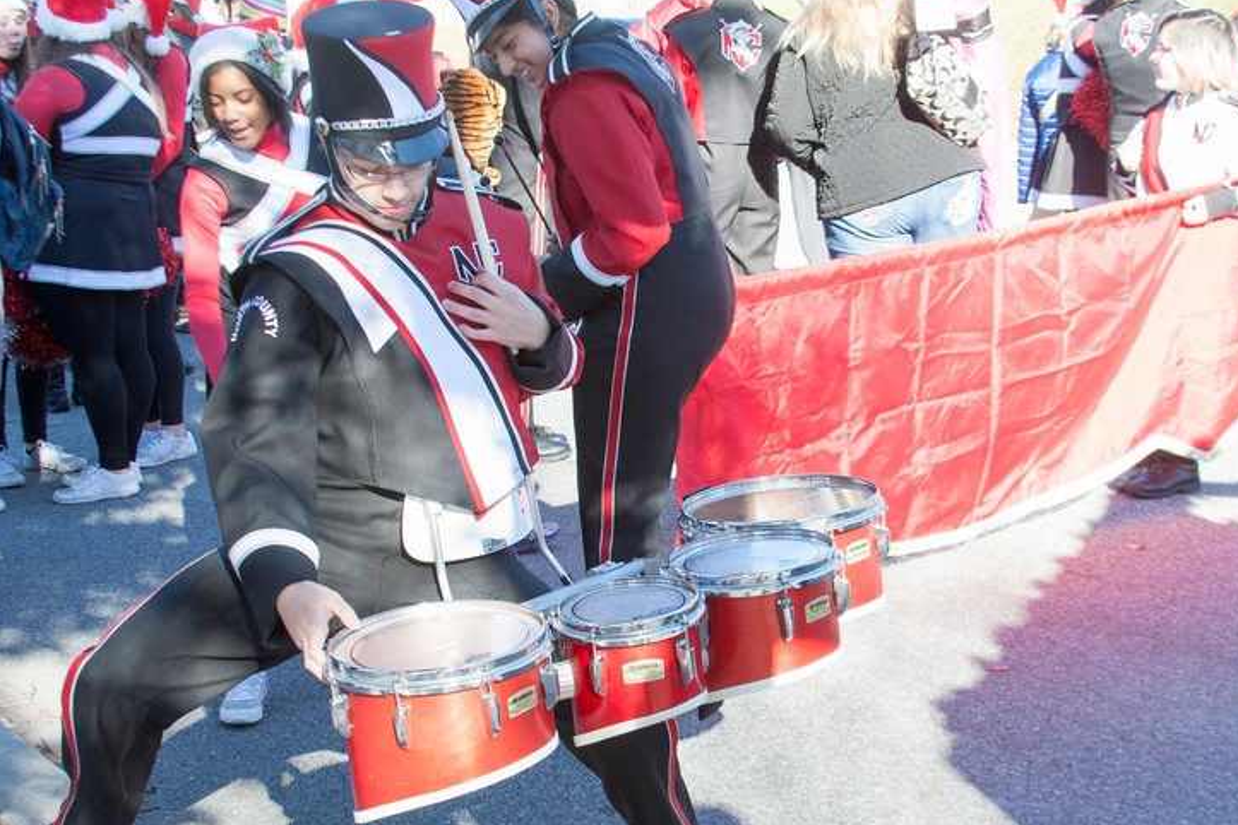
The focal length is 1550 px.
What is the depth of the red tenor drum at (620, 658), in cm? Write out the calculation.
Edge pixels: (624, 576), (624, 735)
Real size ≈ 27.6 cm
Apparent size = 735 - 576 = 159 px
Depth = focal length × real size / apparent size = 1550 × 27.6 / 159 = 269.1 cm
